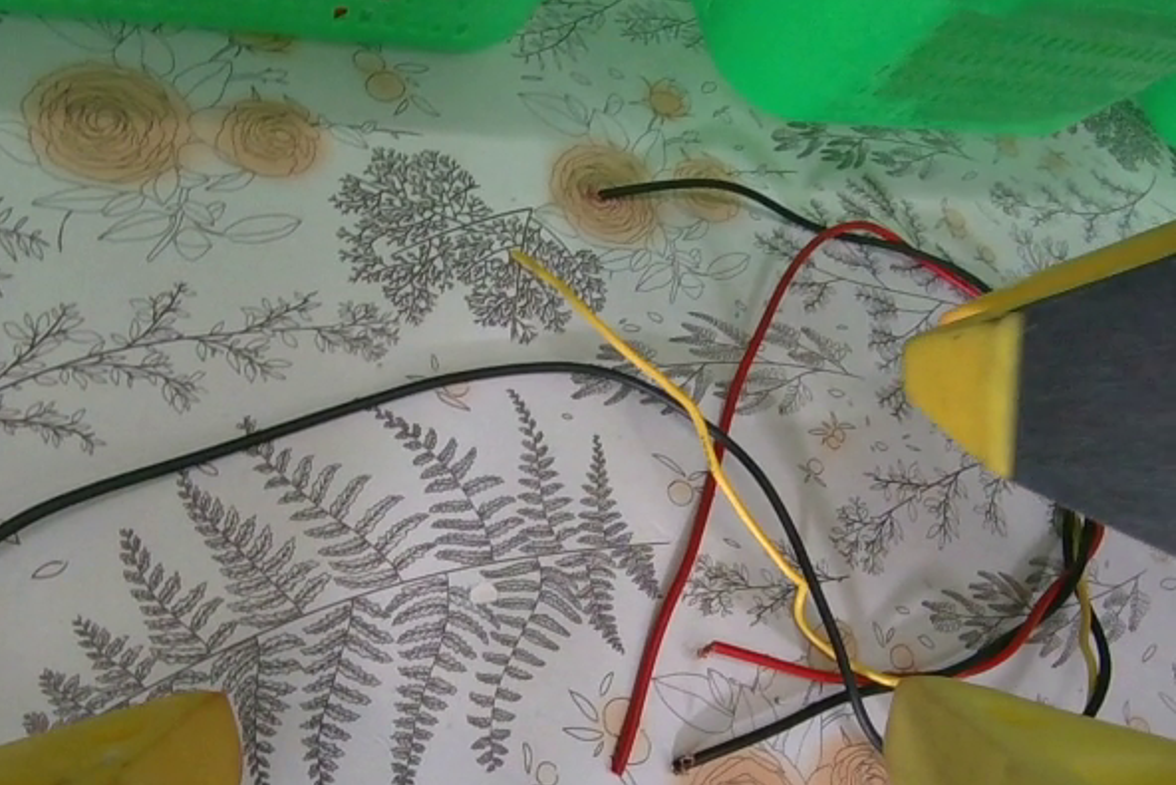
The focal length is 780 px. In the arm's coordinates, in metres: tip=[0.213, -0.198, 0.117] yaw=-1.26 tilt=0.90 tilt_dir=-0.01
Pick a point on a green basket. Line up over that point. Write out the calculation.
Green basket: at (453, 6)
Where the gripper would land: (400, 742)
Gap right in the picture ≈ -0.005 m, ignoring height (the point only appears right of the landing spot because of the viewpoint)
Gap up in the picture ≈ 0.198 m
Picture right, in the arm's axes = (cos(yaw), sin(yaw)) = (cos(-1.26), sin(-1.26)) = (0.306, -0.952)
Picture up, in the arm's axes = (-sin(yaw), cos(yaw)) = (0.952, 0.306)
Move = gap right × picture right + gap up × picture up = -0.005 × (0.306, -0.952) + 0.198 × (0.952, 0.306) = (0.187, 0.065) m
New position = tip + move = (0.213, -0.198) + (0.187, 0.065) = (0.400, -0.133) m
Distance to move = √(0.187² + 0.065²) = 0.198 m
Lined up already (within 0.02 m)? 0.198 ≥ 0.02, so no
